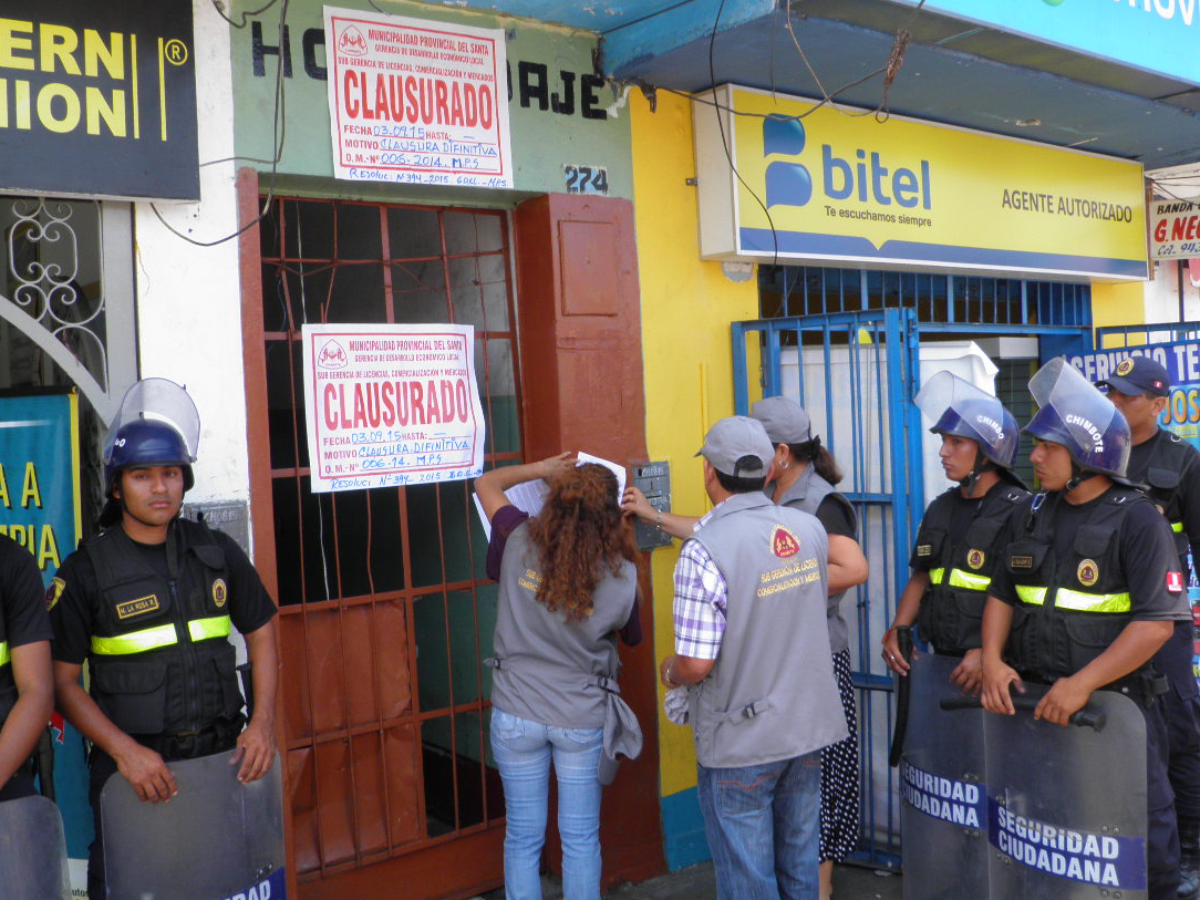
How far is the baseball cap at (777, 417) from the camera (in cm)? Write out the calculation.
Edge pixels: (749, 416), (808, 416)
Real span ≈ 18.1 cm
Apparent span = 808 - 749 = 59 px
Focal length ≈ 1140 px
Distance from the camera = focal length · real span / apparent span = 1140 · 18.1 / 59 = 349.7 cm
